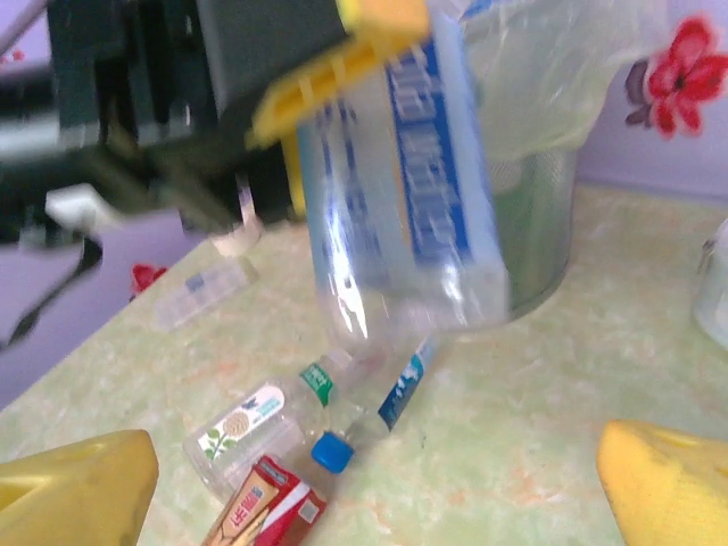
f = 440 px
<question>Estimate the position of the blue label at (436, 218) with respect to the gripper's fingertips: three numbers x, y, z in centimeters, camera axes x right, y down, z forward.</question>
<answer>[1.8, -5.2, 3.5]</answer>
